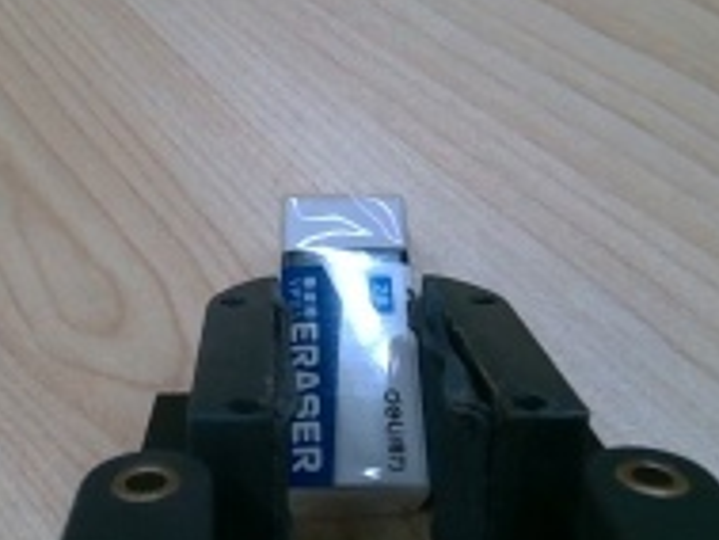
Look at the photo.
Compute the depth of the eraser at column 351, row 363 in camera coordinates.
Approximately 9.1 cm
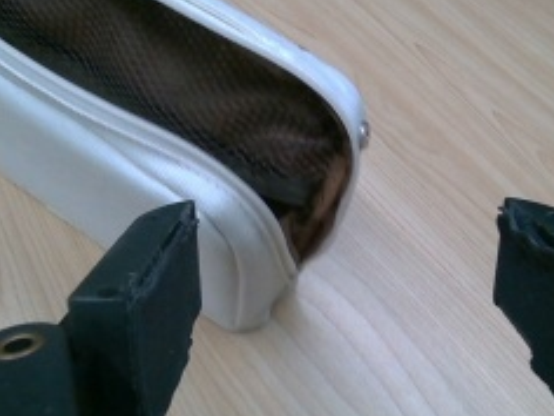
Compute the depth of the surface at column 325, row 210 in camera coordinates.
Approximately 19.8 cm
